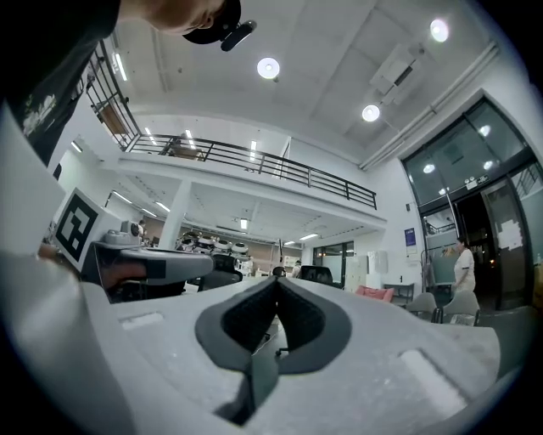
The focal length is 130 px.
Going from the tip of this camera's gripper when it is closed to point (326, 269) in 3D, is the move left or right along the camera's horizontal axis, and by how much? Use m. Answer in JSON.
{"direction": "right", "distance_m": 0.540}

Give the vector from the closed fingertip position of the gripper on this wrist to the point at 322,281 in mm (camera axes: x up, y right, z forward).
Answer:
(-638, 485, 1041)

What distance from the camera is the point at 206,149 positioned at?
3.274 meters

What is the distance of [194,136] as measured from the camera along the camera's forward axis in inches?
230.02

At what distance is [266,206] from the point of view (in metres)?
3.882

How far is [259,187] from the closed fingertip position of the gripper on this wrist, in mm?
2850

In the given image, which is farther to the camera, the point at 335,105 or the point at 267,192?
the point at 335,105

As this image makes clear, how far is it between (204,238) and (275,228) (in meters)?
3.686

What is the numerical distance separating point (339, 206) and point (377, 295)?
2286 millimetres

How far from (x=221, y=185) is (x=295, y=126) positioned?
136.95 inches

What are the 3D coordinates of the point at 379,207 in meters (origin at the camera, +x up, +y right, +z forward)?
(0.185, 3.811, 3.899)

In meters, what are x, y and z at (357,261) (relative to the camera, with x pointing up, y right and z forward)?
(-1.724, 2.933, 3.928)

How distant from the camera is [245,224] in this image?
16.273 feet

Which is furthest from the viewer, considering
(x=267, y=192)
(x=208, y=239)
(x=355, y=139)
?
(x=355, y=139)

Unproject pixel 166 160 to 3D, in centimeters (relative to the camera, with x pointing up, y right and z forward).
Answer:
(128.4, -264.4, 243.3)

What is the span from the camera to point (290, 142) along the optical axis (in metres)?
4.100

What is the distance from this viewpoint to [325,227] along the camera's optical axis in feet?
16.401

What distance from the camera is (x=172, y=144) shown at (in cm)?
292.2

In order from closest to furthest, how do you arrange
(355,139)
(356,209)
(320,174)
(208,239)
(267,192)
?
(208,239)
(267,192)
(356,209)
(320,174)
(355,139)

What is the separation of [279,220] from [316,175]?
7.024 ft

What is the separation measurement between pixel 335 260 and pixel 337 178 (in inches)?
172.31

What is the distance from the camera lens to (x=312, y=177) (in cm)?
367.2

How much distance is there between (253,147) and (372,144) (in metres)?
5.461

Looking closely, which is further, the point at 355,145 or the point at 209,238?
the point at 355,145

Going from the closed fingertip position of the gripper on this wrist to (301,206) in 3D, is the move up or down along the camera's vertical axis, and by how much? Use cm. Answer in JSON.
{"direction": "up", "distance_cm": 19.5}

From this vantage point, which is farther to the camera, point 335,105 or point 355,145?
point 355,145

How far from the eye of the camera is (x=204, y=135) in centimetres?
583.4
